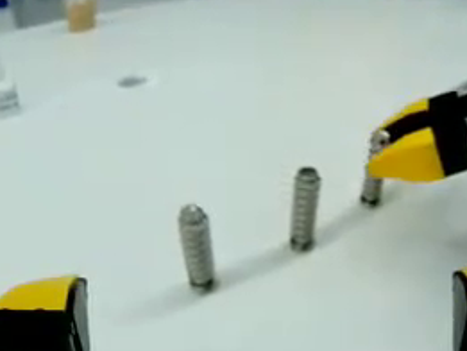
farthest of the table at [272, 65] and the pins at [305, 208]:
The table
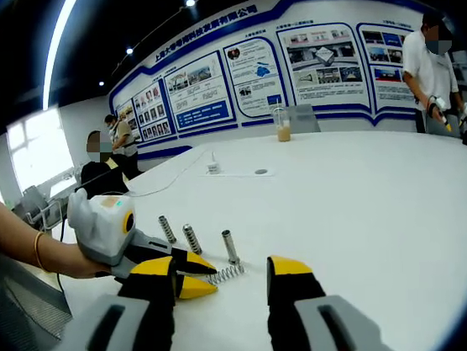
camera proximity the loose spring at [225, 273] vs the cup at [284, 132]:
The loose spring
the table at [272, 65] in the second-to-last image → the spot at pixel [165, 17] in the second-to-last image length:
17.3 in
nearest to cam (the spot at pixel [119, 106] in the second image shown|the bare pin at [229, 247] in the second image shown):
The bare pin at [229, 247] in the second image shown
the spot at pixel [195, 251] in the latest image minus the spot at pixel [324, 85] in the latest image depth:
-54.8 in
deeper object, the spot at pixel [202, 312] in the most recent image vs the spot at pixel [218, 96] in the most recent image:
The spot at pixel [218, 96] in the most recent image
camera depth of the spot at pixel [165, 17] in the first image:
32.9 in
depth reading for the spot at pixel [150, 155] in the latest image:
144.0 in
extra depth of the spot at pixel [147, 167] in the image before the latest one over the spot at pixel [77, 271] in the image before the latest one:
3.8 in
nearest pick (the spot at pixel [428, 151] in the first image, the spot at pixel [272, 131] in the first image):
The spot at pixel [428, 151] in the first image
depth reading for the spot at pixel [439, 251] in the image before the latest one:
8.8 in
